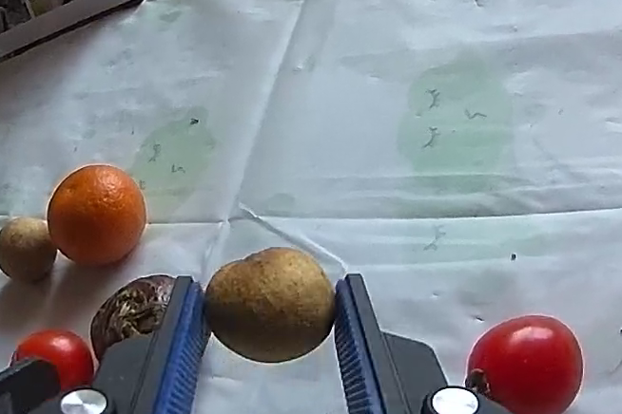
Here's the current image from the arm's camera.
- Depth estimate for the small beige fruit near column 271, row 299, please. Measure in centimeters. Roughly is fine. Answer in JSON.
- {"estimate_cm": 11}
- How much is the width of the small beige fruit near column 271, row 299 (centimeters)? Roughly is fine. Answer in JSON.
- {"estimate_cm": 3}
